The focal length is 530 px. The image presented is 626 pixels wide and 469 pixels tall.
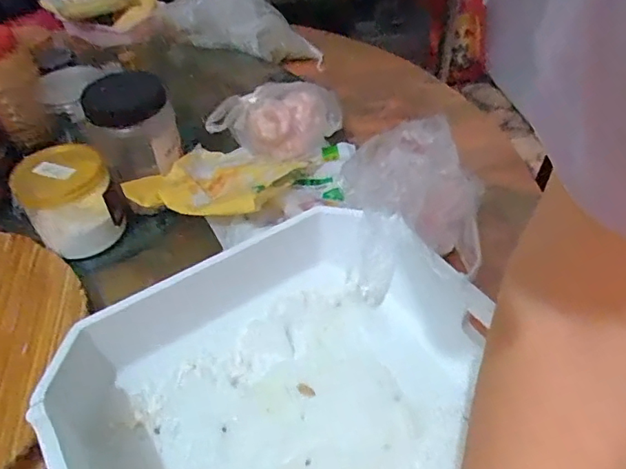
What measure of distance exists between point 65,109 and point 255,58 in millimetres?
350

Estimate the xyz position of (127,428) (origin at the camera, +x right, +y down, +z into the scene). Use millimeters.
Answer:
(-168, 175, 480)

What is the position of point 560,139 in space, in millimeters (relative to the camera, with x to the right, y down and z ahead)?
(101, -39, 217)

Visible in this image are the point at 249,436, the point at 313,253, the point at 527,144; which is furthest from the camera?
the point at 527,144

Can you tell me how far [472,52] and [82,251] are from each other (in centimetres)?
193.4

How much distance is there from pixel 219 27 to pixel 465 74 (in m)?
1.463

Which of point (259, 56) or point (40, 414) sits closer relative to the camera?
point (40, 414)

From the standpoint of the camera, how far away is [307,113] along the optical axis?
2.217 ft

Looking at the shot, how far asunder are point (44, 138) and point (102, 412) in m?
0.457

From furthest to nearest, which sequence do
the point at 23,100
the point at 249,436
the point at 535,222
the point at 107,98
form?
the point at 23,100, the point at 107,98, the point at 249,436, the point at 535,222

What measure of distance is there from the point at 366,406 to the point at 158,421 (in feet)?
0.631

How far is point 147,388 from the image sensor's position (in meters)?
0.491

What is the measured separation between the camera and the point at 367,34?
1691 millimetres

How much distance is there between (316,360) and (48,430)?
0.246m

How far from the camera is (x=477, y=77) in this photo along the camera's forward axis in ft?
7.288

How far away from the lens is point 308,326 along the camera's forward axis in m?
0.551

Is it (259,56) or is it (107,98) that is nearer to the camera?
(107,98)

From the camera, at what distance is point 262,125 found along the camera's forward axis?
65.2 cm

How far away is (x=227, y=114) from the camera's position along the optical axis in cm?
66.8

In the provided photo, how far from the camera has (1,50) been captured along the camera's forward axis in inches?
28.55

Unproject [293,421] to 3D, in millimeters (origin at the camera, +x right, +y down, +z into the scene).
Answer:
(-18, 172, 488)

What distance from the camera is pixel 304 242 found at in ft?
1.792
